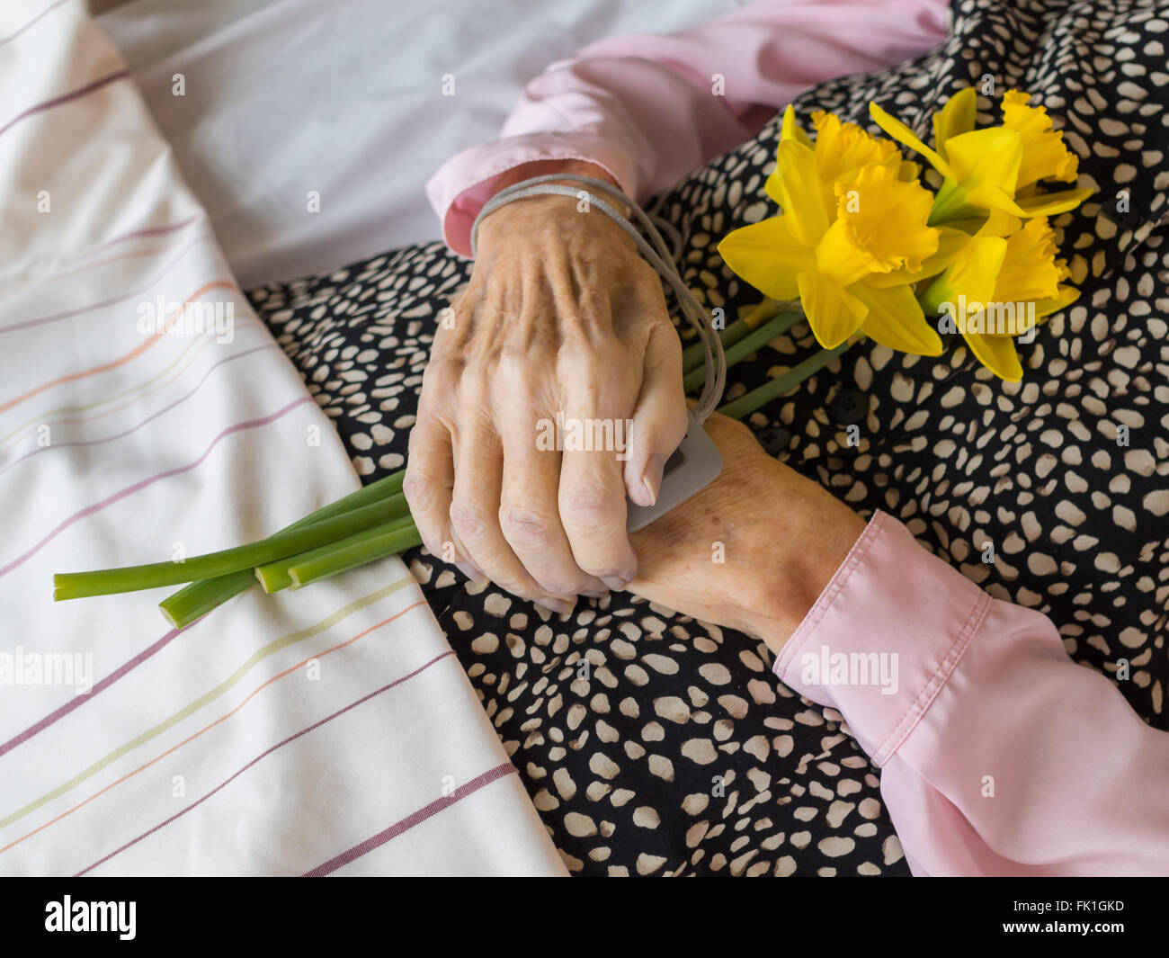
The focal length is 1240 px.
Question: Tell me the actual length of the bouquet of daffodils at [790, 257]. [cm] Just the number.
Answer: 37

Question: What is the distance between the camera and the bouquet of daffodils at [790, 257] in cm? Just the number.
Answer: 42

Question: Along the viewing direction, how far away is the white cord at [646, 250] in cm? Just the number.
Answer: 47

